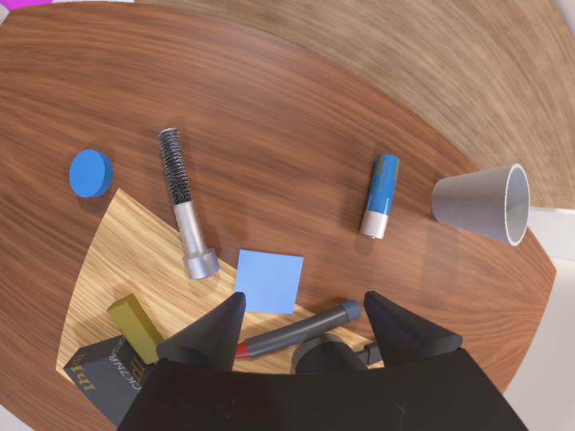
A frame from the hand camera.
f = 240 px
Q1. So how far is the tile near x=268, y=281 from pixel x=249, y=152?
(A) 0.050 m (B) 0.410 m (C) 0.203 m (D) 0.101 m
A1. D

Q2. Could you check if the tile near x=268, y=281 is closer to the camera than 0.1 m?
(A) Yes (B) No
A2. B

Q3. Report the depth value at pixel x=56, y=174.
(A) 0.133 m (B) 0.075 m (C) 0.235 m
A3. A

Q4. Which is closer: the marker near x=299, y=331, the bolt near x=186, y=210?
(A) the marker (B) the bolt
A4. B

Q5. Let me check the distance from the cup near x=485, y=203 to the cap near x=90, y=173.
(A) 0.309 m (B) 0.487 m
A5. A

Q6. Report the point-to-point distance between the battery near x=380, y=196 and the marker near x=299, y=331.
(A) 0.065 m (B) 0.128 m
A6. B

